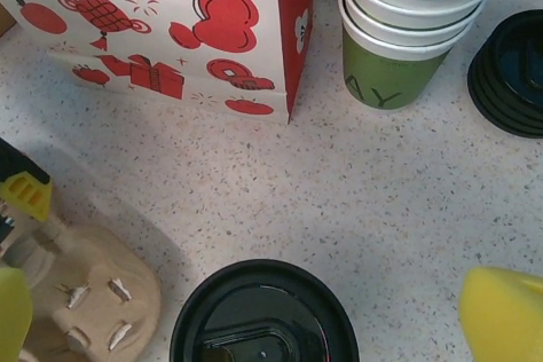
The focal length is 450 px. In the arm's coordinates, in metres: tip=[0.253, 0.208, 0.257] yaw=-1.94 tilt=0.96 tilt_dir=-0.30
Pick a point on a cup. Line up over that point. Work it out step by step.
Cup: pixel (386, 76)
Going straight down, the gripper lands at: (271, 332)
Gap right in the picture ≈ 0.085 m
Gap up in the picture ≈ 0.166 m
Picture right, in the arm's axes = (cos(yaw), sin(yaw)) = (cos(-1.94), sin(-1.94)) = (-0.361, -0.933)
Picture up, in the arm's axes = (-sin(yaw), cos(yaw)) = (0.933, -0.361)
Move = gap right · picture right + gap up · picture up = 0.085 · (-0.361, -0.933) + 0.166 · (0.933, -0.361) = (0.124, -0.139) m
Goal = tip + move = (0.253, 0.208) + (0.124, -0.139) = (0.377, 0.069) m
Distance to move = √(0.124² + (-0.139)²) = 0.186 m
Lined up already (within 0.02 m)? 0.186 ≥ 0.02, so no
